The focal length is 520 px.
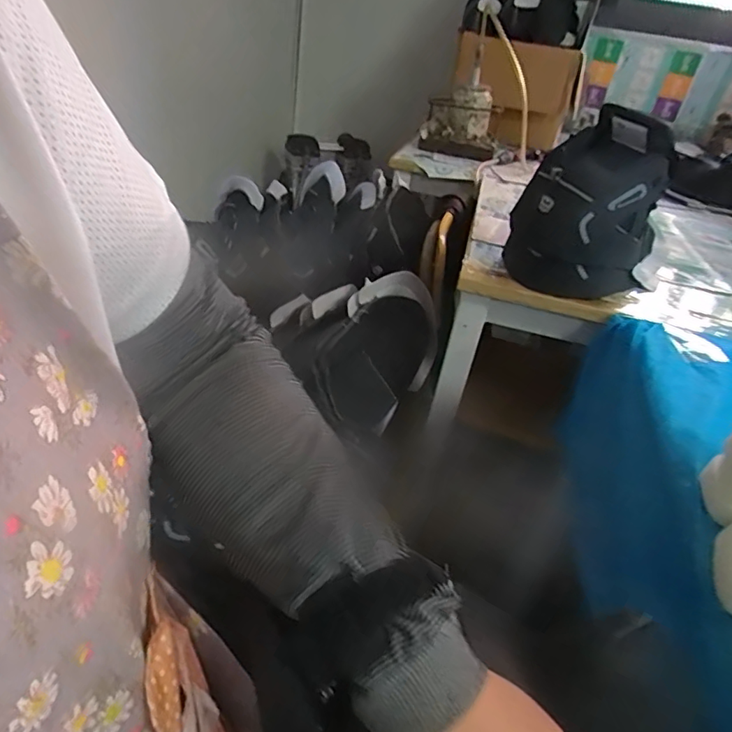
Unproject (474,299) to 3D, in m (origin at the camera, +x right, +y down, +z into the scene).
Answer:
(0.147, -0.090, 0.707)

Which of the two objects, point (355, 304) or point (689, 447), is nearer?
point (689, 447)

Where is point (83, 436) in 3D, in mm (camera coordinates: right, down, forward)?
(-110, 27, 203)

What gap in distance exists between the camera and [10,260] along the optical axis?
17.9 centimetres

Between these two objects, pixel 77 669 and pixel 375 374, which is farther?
pixel 375 374

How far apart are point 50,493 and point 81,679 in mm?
79

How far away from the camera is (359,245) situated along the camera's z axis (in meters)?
0.885

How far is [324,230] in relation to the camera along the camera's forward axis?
903 mm

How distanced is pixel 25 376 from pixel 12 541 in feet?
0.179

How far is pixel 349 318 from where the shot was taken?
0.763 m

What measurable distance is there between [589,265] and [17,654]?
0.640 m

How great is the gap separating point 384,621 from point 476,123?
128.7 centimetres

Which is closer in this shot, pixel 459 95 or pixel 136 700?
pixel 136 700

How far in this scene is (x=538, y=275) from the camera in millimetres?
708

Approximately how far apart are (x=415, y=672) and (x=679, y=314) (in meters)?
0.647

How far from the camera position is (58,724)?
0.623 ft

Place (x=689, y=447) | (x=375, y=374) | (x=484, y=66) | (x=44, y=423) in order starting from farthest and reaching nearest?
(x=484, y=66) → (x=375, y=374) → (x=689, y=447) → (x=44, y=423)

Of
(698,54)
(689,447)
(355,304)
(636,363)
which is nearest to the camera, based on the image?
(689,447)

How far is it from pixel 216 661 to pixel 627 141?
2.238ft

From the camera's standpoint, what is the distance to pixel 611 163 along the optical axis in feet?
1.980

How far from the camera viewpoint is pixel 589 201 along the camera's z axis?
59.5 centimetres

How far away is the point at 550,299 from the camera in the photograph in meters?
0.674

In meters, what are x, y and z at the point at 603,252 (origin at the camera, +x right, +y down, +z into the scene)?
(0.285, -0.136, 0.623)
